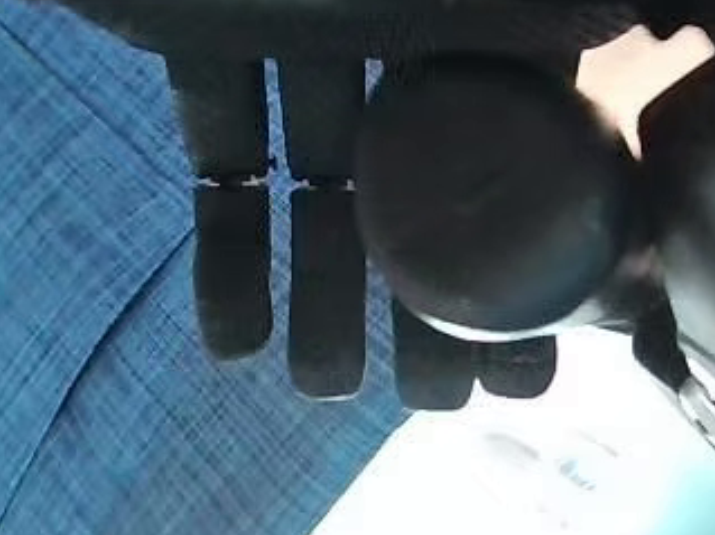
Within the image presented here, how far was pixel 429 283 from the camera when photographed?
84 millimetres

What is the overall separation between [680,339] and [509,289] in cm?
2.4

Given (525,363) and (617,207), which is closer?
(617,207)

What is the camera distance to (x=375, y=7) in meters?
0.07

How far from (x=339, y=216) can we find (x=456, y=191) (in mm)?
52

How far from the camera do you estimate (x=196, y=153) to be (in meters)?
0.13

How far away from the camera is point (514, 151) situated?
0.08 metres

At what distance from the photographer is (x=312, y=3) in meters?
0.07

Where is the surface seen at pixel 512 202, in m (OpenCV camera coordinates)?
(0.018, -0.007, 0.076)

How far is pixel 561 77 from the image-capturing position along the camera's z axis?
0.253ft

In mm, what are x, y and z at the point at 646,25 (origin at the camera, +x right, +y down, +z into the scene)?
(31, -26, 71)

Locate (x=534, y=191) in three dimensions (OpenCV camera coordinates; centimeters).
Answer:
(2.0, -0.9, 7.5)

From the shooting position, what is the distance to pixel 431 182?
3.14 inches

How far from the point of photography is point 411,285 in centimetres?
8.6

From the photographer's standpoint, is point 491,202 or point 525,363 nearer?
point 491,202

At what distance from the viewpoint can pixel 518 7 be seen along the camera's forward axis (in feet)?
0.23

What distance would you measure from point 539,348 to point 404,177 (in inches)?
2.16

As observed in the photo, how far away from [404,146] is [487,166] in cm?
1.0

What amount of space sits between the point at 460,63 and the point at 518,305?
0.03 metres

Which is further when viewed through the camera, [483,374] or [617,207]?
[483,374]

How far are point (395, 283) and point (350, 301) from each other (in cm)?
4.3
